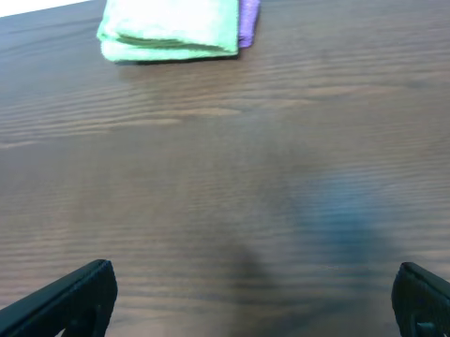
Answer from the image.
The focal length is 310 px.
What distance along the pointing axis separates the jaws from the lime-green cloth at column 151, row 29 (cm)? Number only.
28.6

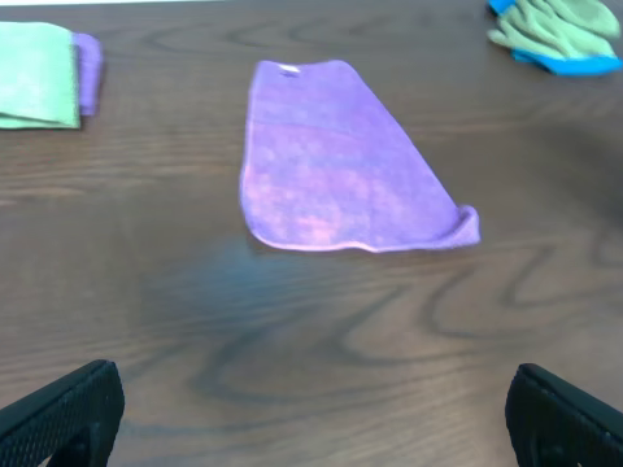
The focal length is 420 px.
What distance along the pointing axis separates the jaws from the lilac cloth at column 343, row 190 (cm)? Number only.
36.8

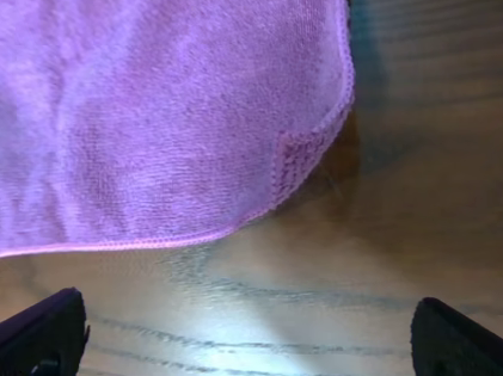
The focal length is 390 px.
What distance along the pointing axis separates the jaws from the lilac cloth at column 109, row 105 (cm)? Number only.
11.3

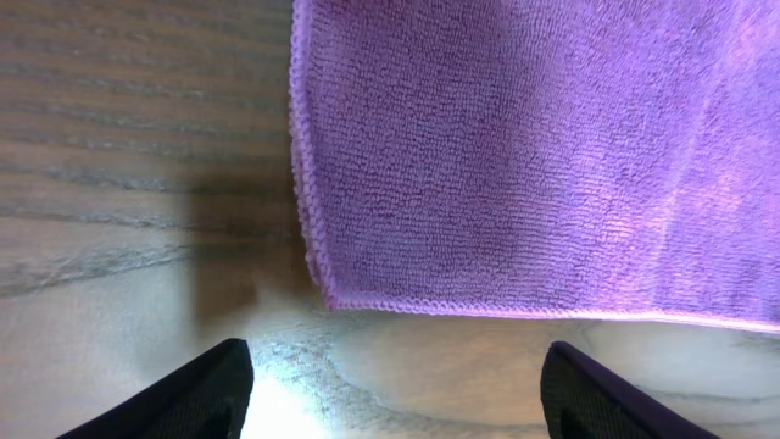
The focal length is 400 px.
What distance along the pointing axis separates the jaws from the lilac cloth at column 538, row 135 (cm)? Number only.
5.8

